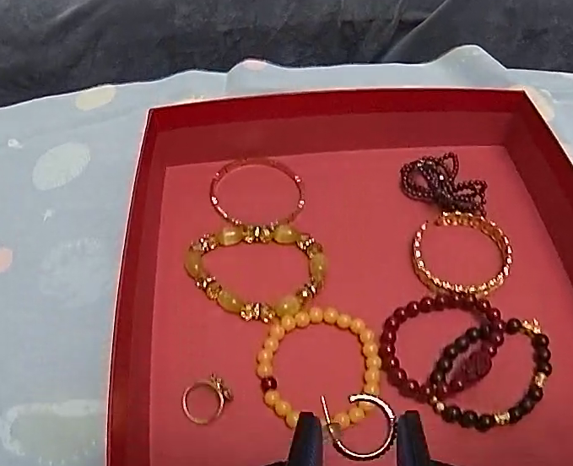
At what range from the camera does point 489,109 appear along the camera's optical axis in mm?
320

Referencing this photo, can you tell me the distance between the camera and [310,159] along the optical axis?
0.34 metres

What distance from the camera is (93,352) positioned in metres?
0.25

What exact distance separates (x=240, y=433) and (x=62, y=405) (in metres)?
0.09

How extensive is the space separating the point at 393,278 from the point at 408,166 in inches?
3.30

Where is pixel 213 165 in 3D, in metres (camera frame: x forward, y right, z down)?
(0.336, -0.048, -0.045)

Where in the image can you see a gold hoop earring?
[357,426]

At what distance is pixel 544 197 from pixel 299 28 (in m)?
0.58

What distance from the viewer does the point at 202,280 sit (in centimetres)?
27.2

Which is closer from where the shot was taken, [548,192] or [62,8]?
[548,192]

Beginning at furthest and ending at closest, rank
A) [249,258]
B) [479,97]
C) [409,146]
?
[409,146] → [479,97] → [249,258]

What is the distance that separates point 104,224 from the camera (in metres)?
0.31

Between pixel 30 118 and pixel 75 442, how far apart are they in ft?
0.93

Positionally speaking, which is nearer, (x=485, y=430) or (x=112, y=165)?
(x=485, y=430)

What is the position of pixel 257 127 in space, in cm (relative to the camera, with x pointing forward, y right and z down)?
(32.2, -1.9, -6.6)

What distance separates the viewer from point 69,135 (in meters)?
0.37

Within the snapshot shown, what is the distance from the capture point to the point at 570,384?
226 mm

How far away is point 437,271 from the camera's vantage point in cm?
27.6
